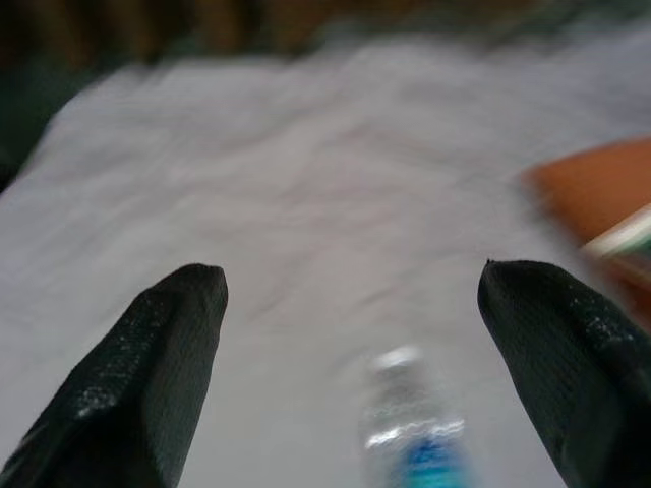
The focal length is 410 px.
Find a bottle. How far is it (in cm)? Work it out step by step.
Position in the image: (412, 432)
Edge pixels: (361, 423), (453, 415)
Size in pixels = √((453 − 361)² + (423 − 415)²) = 92 px
Actual size ≈ 7.5 cm
Distance from the camera = focal length × actual size ÷ size in pixels = 410 × 7.5 ÷ 92 = 33.4 cm
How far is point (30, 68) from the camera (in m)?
0.825
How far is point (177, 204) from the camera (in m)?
0.545
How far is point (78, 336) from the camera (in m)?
0.407
